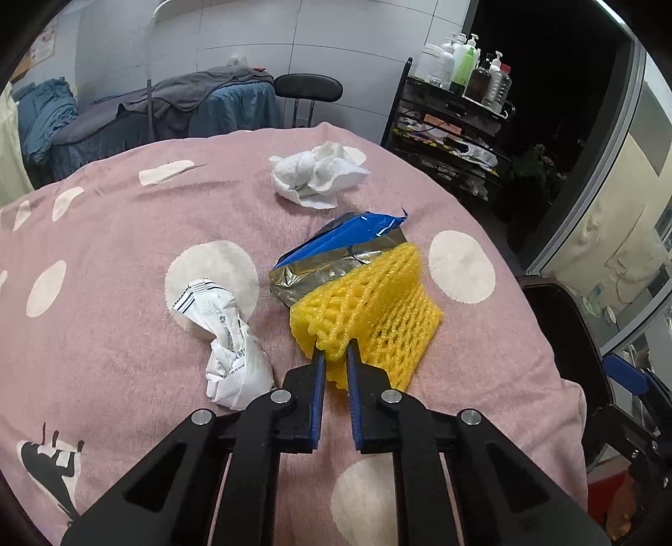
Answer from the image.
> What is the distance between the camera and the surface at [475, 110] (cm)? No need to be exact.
Looks like 55 centimeters.
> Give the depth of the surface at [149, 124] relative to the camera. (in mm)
523 millimeters from the camera.
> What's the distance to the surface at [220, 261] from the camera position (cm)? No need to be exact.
Estimated at 17 centimeters.
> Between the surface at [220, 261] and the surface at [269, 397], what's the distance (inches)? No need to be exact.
Around 5 inches.
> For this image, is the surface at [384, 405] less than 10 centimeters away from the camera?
yes
